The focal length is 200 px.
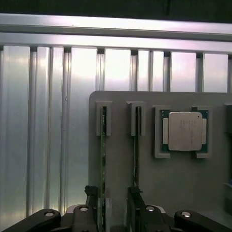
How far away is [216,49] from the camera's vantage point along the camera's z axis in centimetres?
25.0

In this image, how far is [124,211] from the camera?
229 millimetres

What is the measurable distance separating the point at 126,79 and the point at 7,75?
14.1 centimetres

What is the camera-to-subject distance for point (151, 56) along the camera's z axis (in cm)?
24.5

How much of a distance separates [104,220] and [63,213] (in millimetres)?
56

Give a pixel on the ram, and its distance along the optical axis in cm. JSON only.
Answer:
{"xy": [103, 156], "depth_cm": 21.6}

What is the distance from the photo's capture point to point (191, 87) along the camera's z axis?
0.246 metres

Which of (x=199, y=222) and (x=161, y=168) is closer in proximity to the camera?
(x=199, y=222)

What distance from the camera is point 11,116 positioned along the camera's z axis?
227 mm

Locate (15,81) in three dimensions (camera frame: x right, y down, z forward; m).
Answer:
(-0.118, -0.041, 0.227)

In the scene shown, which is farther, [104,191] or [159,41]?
[159,41]

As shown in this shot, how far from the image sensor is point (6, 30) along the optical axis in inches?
9.03

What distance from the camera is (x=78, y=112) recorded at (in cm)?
23.2

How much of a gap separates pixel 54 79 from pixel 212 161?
8.26 inches

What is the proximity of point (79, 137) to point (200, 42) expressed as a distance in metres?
0.186

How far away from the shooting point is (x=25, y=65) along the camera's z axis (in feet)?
0.751

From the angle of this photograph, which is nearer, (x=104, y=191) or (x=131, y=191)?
(x=131, y=191)

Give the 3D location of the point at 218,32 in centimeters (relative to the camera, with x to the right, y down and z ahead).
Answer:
(12.5, -10.2, 25.1)
